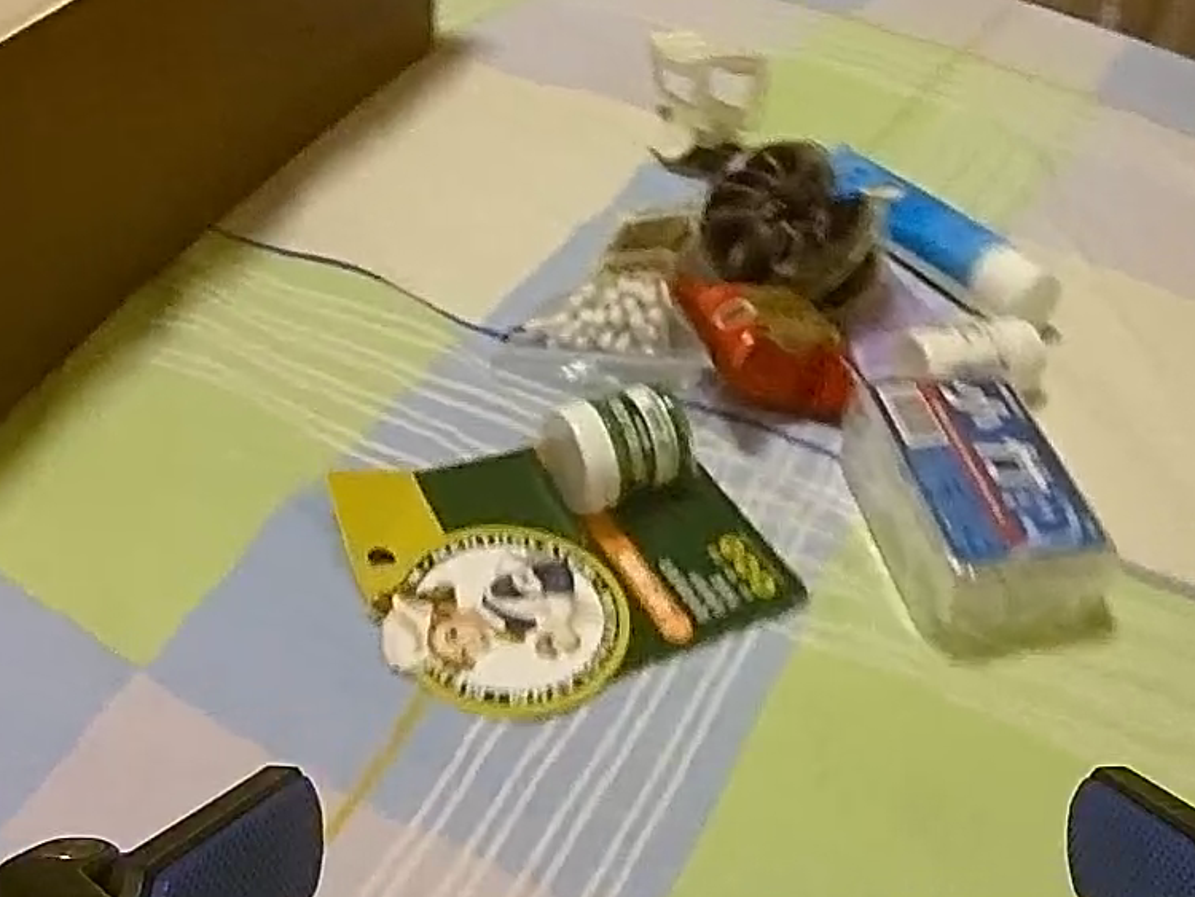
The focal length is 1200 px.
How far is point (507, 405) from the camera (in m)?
0.377
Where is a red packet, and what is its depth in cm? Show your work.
Location: (762, 343)
Edge pixels: (750, 408), (769, 287)
Size in pixels = √((769 - 750)² + (408 - 287)²) = 122 px
Real size ≈ 4.0 cm
Depth = focal length · real size / size in pixels = 1200 · 4.0 / 122 = 39.3 cm
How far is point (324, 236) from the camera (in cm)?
44.0
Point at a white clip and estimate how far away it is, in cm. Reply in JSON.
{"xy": [708, 80], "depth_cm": 45.9}
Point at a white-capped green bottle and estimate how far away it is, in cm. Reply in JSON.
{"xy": [620, 450], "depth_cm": 33.2}
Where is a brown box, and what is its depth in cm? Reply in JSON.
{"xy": [18, 187], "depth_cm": 32.1}
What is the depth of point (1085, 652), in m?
0.327
